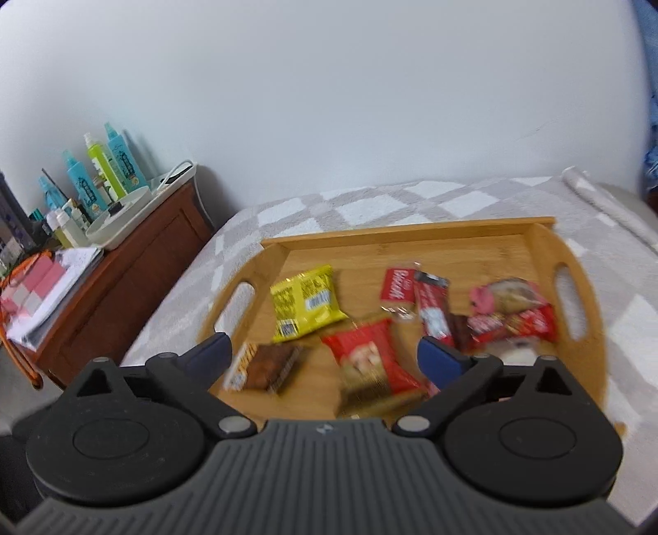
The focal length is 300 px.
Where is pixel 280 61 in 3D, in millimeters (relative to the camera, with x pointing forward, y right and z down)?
(452, -80, -350)

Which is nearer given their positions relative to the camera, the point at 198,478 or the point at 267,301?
the point at 198,478

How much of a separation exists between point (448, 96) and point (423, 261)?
0.303m

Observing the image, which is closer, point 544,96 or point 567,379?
point 567,379

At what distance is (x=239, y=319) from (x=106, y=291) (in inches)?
10.82

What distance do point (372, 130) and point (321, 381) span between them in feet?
1.403

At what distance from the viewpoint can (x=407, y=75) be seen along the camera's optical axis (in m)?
0.418

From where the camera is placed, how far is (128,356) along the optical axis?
0.389 m

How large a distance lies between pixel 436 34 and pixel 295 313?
453 millimetres

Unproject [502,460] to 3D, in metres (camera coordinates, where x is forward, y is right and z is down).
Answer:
(0.041, 0.033, 0.037)

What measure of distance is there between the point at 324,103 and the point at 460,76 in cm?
23.8

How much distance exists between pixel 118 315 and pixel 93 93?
0.630m

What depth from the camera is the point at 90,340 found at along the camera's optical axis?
1.211 ft

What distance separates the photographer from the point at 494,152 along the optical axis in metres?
0.456

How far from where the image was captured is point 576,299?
195mm

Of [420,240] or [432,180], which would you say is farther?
[432,180]

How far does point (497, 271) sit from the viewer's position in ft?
0.896

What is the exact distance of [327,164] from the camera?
0.570 metres

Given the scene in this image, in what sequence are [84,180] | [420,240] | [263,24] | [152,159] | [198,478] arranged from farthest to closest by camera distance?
[152,159], [84,180], [263,24], [420,240], [198,478]

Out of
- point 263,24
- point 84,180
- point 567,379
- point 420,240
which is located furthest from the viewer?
point 84,180

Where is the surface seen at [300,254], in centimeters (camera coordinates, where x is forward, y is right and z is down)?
(39.6, -3.3, -1.0)

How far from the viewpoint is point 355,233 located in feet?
1.207

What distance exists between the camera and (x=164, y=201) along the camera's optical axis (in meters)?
0.541
